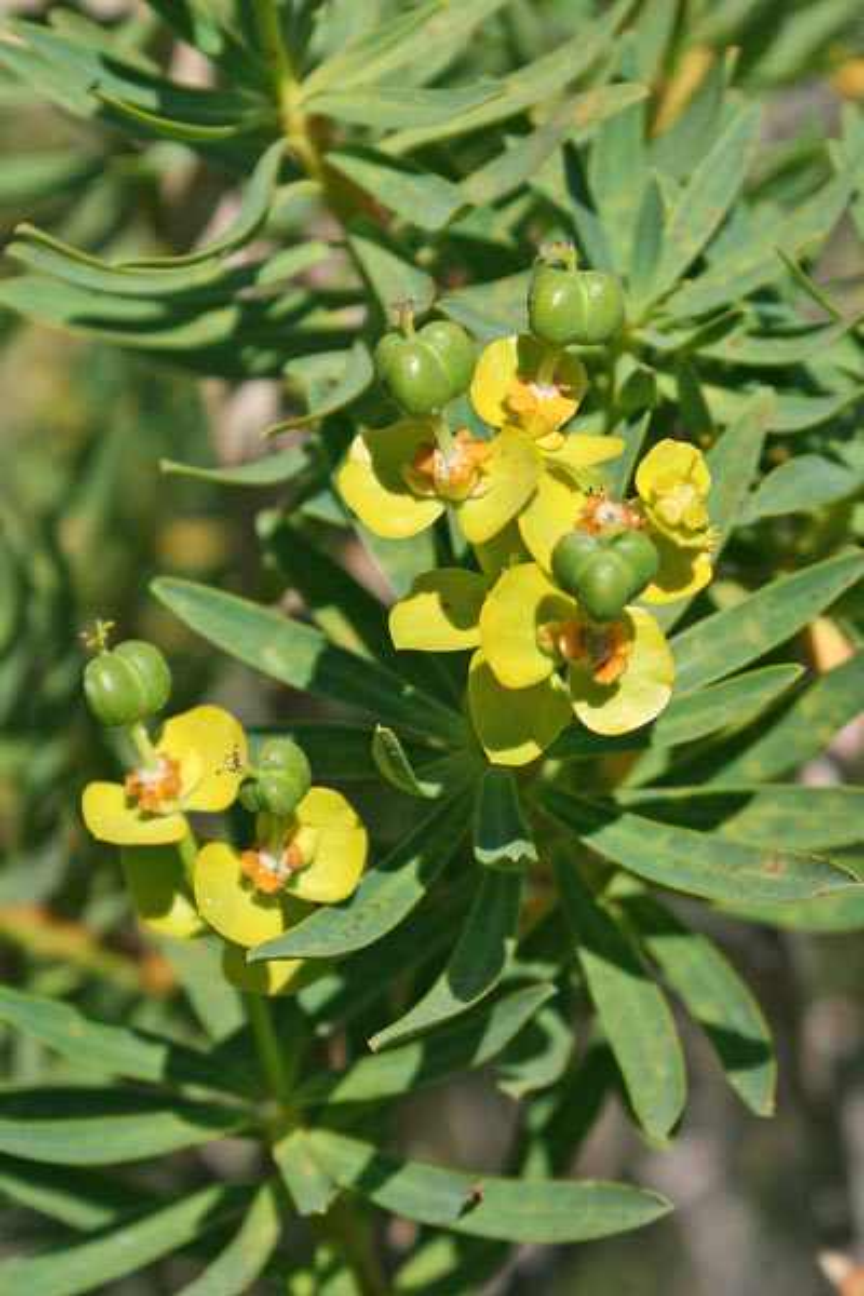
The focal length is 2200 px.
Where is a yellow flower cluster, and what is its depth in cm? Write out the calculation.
Location: (521, 551)
Edge pixels: (478, 361), (603, 733)
Size in pixels = √((603 − 478)² + (733 − 361)²) = 392 px
True size ≈ 2.3 cm
Distance from the camera = focal length × true size / size in pixels = 2200 × 2.3 / 392 = 12.9 cm
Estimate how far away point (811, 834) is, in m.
0.148
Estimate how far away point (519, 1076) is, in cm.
15.2
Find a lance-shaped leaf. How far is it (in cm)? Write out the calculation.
Location: (487, 1195)
Edge pixels: (327, 1169), (659, 1217)
Size in pixels = √((659 − 327)² + (1217 − 1169)²) = 335 px
True size ≈ 2.3 cm
Distance from the camera = focal length × true size / size in pixels = 2200 × 2.3 / 335 = 15.1 cm
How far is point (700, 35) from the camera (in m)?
0.190
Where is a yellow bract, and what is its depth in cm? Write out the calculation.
Location: (195, 780)
Edge pixels: (98, 839), (240, 726)
Size in pixels = √((240 − 98)² + (839 − 726)²) = 181 px
True size ≈ 1.2 cm
Distance from the camera = focal length × true size / size in pixels = 2200 × 1.2 / 181 = 14.6 cm
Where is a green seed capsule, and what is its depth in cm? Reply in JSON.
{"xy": [424, 368], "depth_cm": 12.7}
